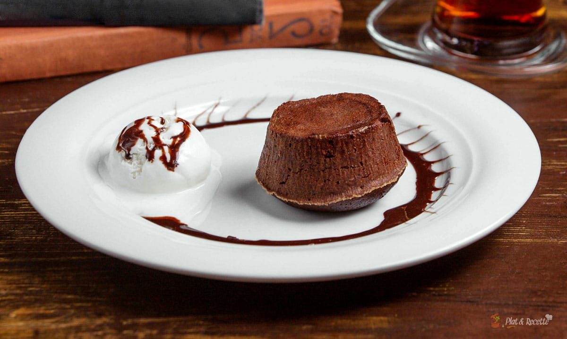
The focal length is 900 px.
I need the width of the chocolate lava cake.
67 mm.
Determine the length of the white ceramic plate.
262 mm.
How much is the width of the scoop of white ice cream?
52 mm.
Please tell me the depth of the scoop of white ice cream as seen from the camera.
451 mm.
